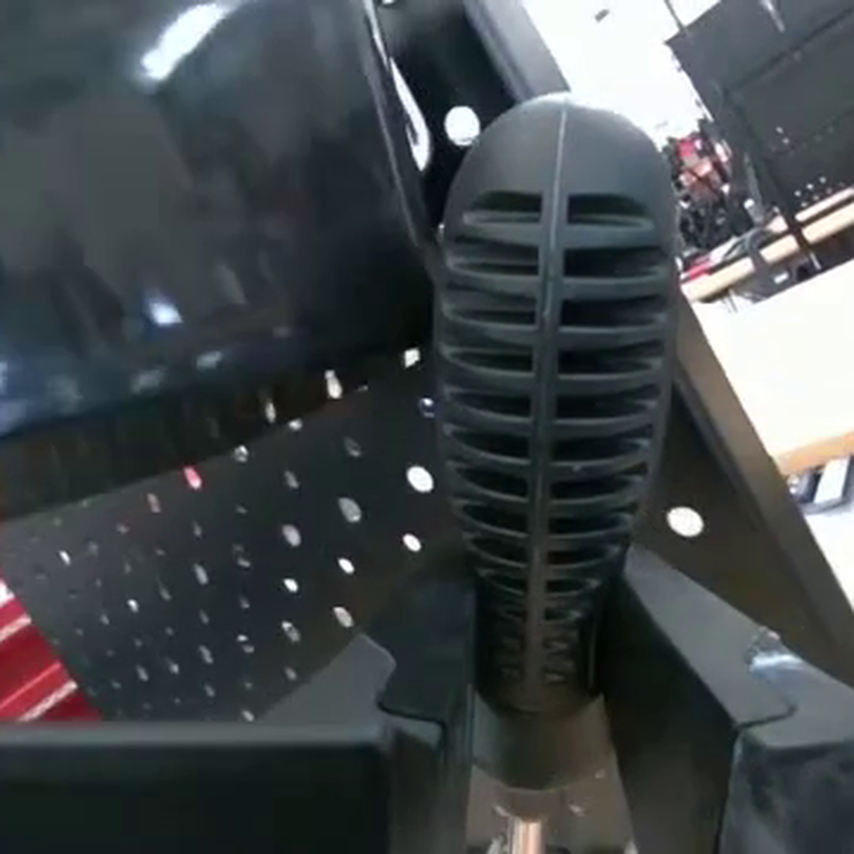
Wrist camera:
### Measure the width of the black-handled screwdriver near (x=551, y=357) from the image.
Just about 24 mm.

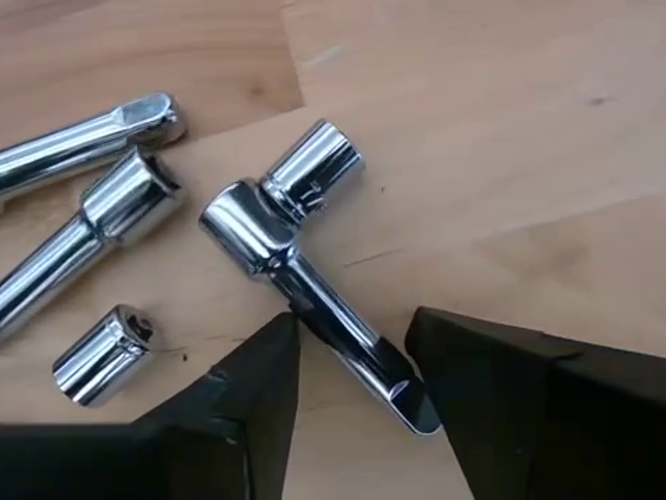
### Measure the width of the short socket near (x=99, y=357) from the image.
Just about 14 mm.

